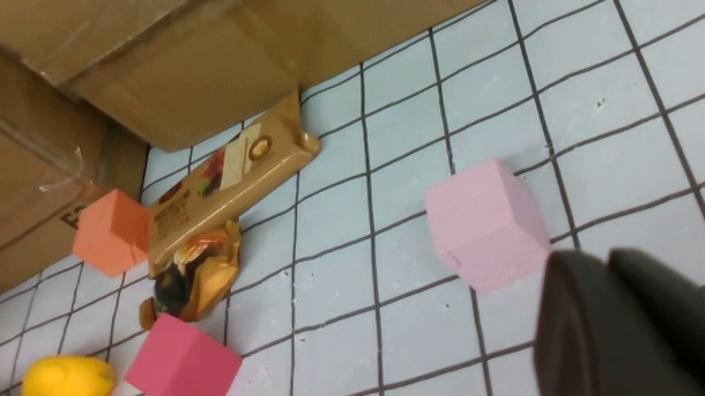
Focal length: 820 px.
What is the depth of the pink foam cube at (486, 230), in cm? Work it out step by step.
Real size ≈ 5.0 cm
Edge pixels: (462, 173), (510, 283)
Apparent size = √((510 − 462)² + (283 − 173)²) = 120 px
Depth = focal length × real size / apparent size = 820 × 5.0 / 120 = 34.2 cm
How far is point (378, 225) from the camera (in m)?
0.415
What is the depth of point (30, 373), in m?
0.460
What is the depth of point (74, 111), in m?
0.552
